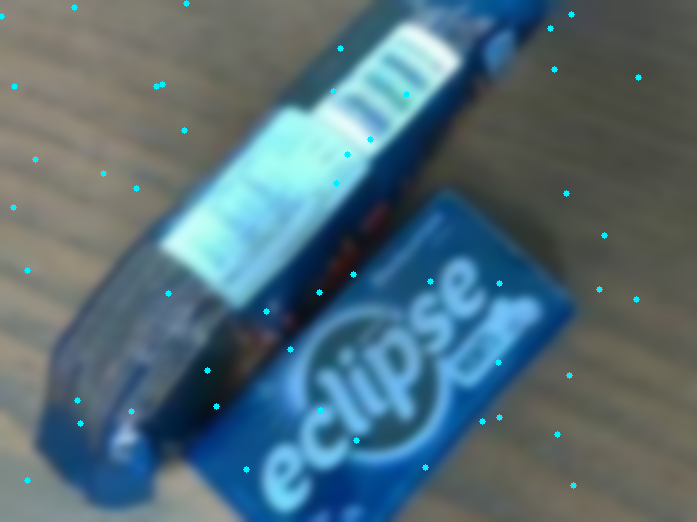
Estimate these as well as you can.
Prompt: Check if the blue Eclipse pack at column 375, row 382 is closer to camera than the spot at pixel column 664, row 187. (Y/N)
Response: Y

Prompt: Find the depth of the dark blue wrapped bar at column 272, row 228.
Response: Roughly 227 mm

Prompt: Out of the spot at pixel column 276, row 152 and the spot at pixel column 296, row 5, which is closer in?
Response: The spot at pixel column 276, row 152

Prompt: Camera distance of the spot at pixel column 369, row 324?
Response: Roughly 225 mm

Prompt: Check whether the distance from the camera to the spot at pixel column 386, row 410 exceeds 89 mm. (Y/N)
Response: Y

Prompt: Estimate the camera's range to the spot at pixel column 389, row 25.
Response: Roughly 241 mm

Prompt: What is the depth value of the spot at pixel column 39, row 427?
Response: Roughly 236 mm

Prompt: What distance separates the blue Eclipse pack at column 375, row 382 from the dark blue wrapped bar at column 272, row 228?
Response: Roughly 37 mm

